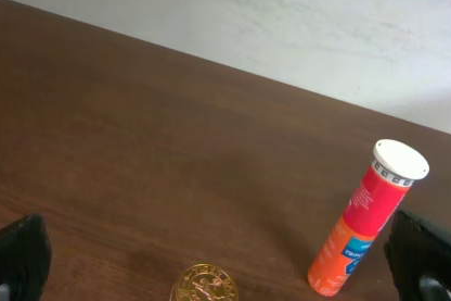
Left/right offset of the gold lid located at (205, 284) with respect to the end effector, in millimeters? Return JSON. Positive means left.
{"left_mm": 12}
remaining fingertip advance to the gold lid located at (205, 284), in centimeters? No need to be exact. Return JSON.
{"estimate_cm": 11}
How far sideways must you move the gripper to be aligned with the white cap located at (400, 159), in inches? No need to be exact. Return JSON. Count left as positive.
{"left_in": -4}
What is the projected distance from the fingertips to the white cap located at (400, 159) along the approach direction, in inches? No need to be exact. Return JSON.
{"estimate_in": 4}
